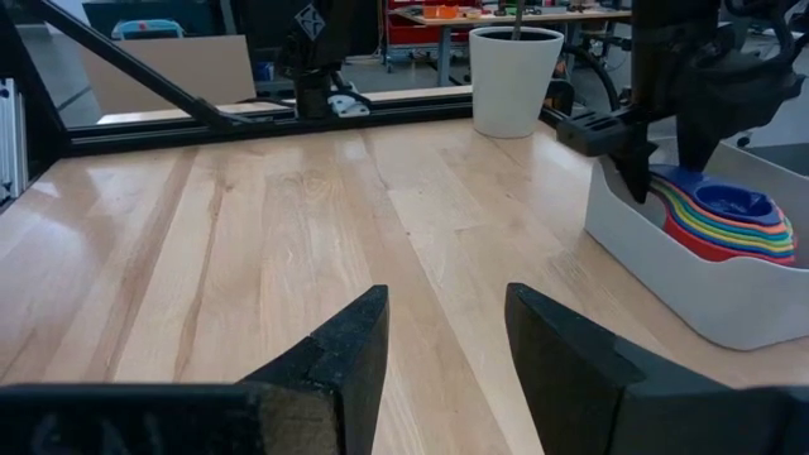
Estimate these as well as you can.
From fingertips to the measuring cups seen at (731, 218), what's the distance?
Approximately 299 millimeters.
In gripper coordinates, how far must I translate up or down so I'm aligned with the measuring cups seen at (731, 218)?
40 millimeters down.
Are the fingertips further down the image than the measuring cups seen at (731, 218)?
Yes.
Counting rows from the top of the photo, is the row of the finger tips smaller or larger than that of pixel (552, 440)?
Smaller.
